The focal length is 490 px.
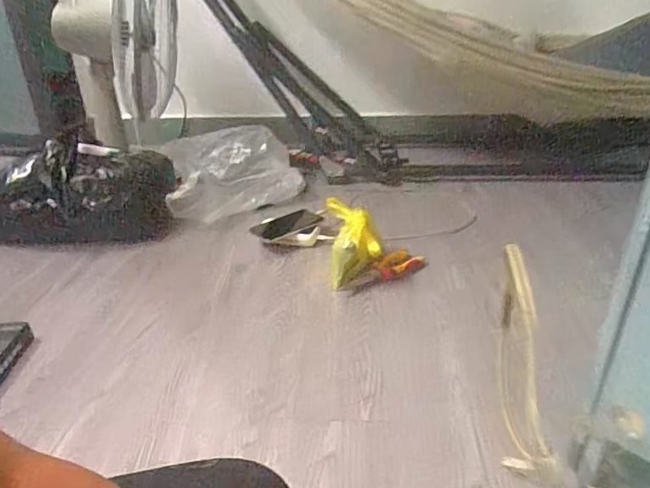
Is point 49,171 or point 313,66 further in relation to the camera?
point 313,66

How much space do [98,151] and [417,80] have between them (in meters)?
0.901

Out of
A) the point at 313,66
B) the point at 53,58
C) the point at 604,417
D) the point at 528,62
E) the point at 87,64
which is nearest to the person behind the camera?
the point at 604,417

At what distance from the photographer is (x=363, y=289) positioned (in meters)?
0.900

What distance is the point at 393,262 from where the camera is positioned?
3.093ft

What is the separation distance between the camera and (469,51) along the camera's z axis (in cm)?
128.9

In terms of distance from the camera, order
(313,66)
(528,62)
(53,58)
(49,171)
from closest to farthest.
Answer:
(49,171)
(53,58)
(528,62)
(313,66)

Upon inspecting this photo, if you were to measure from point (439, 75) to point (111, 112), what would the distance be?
107.4 cm

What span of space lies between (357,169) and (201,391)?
32.74 inches

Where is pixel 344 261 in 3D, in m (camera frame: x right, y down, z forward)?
(0.036, 0.032, 0.901)

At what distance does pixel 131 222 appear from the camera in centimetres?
107.6

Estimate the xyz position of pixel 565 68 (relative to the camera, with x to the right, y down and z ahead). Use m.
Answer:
(0.614, -0.448, 1.255)

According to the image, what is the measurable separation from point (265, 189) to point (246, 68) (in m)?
0.495

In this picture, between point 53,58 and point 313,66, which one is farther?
point 313,66

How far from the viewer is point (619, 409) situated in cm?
20.1

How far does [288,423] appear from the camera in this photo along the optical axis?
2.147ft

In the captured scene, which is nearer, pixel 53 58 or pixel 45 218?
pixel 45 218

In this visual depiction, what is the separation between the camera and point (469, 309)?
796mm

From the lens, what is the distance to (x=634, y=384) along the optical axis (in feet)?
0.645

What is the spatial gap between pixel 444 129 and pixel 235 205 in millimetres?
740

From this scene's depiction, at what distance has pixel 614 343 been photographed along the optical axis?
0.647 feet

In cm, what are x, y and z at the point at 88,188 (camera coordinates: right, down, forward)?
(-50.0, -11.8, 103.9)

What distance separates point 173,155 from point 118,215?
37.3 centimetres
